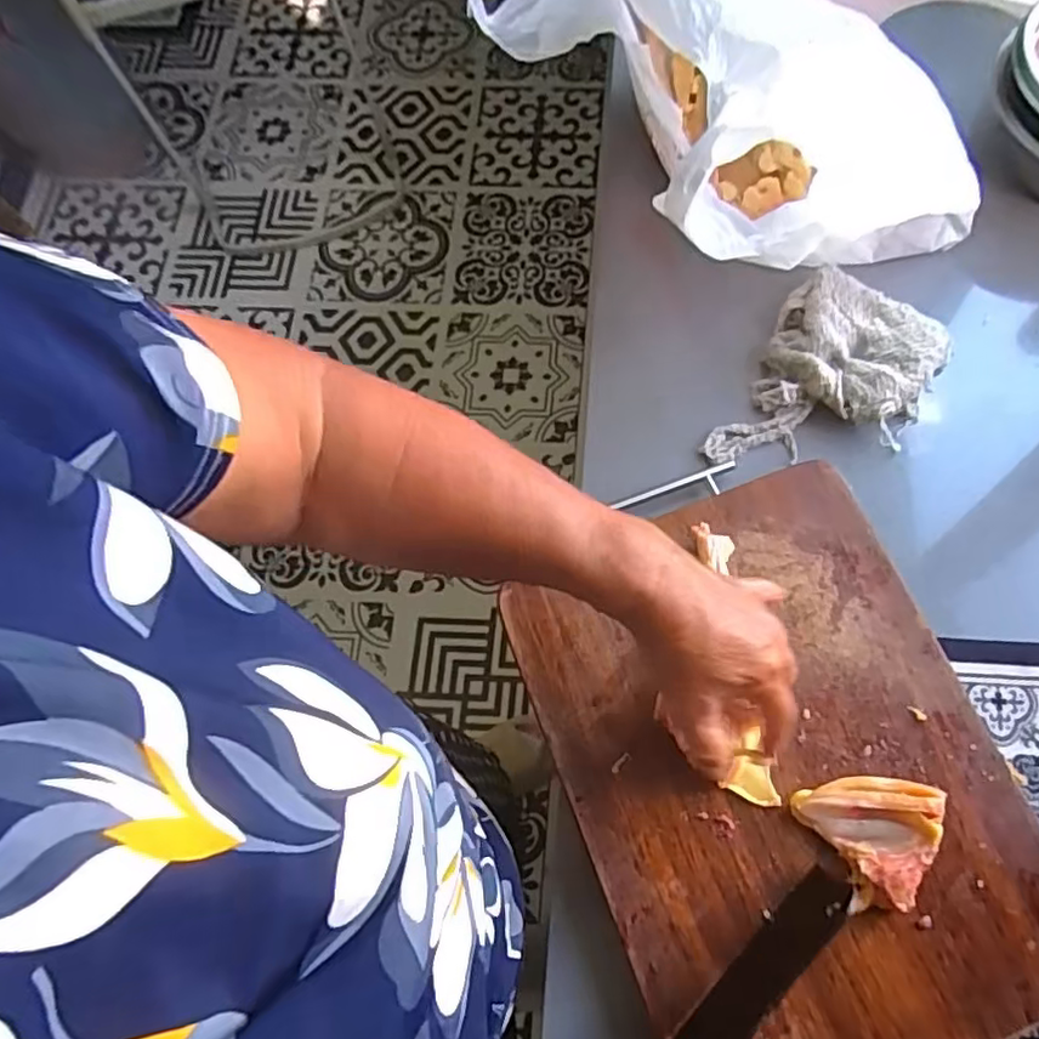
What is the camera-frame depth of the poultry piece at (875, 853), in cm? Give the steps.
Edges: (787, 808), (946, 808)
Physical size parallel to the image plane ~ 10.0 cm
Apparent size = 946 - 787 = 159 px
Focal length ~ 710 px
Distance from the camera = focal length * physical size / apparent size = 710 * 10.0 / 159 = 44.7 cm
